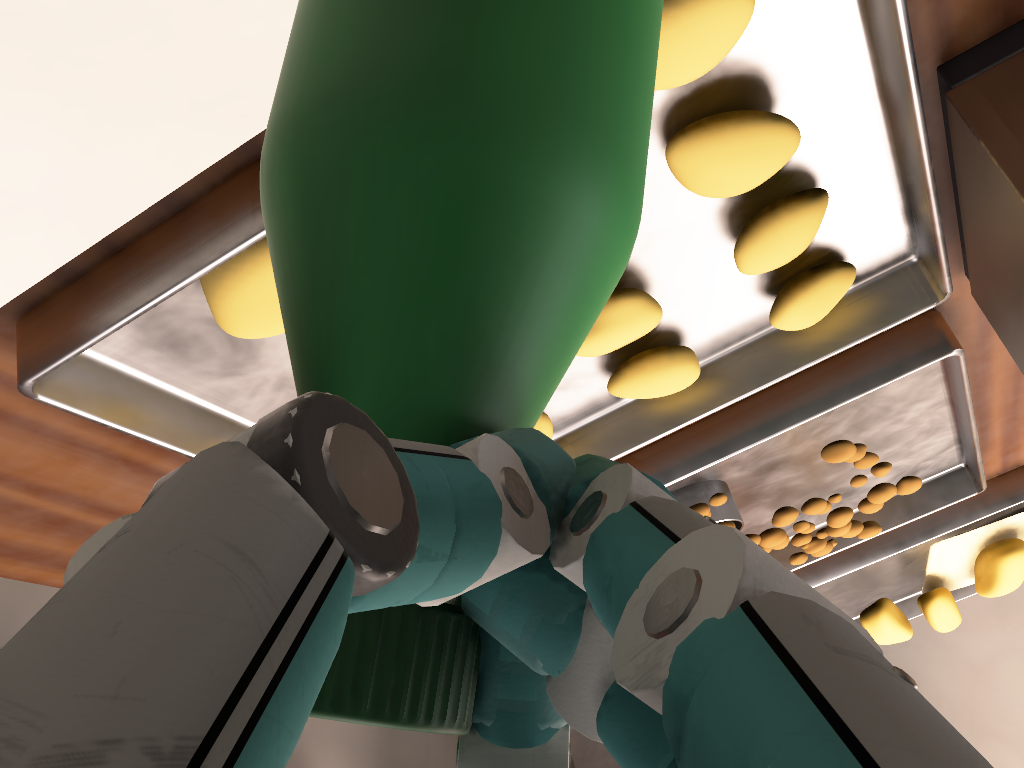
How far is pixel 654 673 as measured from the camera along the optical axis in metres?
0.081

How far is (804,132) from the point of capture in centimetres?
66.3

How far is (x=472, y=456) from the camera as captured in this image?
0.359ft

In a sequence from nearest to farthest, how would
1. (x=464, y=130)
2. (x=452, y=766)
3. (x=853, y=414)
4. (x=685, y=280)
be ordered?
1. (x=464, y=130)
2. (x=685, y=280)
3. (x=853, y=414)
4. (x=452, y=766)

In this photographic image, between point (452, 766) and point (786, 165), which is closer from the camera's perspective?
point (786, 165)

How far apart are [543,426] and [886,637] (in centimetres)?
124.4

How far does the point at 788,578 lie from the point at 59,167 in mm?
460

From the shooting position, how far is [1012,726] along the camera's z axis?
10.327ft

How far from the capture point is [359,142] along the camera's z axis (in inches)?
5.35

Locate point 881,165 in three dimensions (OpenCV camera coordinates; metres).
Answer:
(0.281, -0.166, 0.722)

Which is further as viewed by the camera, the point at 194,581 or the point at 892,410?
the point at 892,410

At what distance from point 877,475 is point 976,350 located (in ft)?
0.619

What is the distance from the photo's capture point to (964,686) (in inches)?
127.93

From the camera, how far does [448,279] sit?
0.135 metres

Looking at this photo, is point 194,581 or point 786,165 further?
point 786,165

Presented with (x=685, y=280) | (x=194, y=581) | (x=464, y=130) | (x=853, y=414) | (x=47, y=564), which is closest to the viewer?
(x=194, y=581)

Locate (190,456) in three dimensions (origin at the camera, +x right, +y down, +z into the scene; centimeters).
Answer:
(-23.9, 5.4, 70.6)

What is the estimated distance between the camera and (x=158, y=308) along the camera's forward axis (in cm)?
63.2

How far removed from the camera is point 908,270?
0.857 metres

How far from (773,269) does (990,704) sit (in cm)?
305.4

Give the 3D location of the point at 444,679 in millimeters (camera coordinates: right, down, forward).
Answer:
(-9, 41, 131)

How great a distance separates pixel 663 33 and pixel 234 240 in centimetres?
26.0

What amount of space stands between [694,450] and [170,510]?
0.986 m
